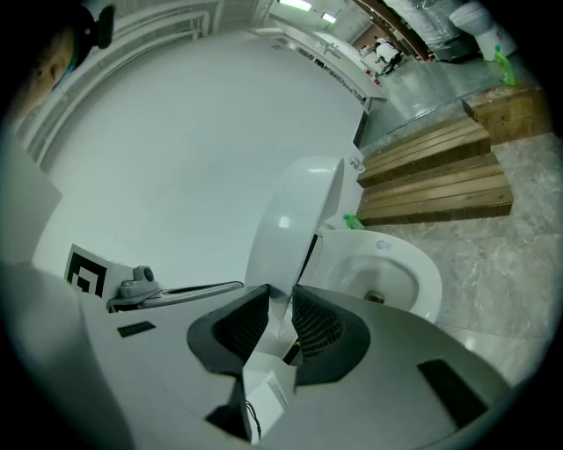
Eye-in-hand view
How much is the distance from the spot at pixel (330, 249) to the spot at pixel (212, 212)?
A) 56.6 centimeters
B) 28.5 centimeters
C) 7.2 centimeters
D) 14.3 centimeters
A
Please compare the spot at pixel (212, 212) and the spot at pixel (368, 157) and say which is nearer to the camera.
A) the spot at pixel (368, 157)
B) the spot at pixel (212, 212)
B
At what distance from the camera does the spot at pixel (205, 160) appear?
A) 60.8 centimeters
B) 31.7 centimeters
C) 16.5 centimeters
A
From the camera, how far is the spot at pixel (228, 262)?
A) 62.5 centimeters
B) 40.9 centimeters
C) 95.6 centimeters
A
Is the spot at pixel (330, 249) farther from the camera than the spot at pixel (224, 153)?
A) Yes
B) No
B
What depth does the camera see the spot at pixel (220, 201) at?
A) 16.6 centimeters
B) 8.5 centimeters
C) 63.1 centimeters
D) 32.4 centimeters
C
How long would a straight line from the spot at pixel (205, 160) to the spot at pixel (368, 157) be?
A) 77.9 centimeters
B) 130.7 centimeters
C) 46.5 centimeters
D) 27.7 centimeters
B
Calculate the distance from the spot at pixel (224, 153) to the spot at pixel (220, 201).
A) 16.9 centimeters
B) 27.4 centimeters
B
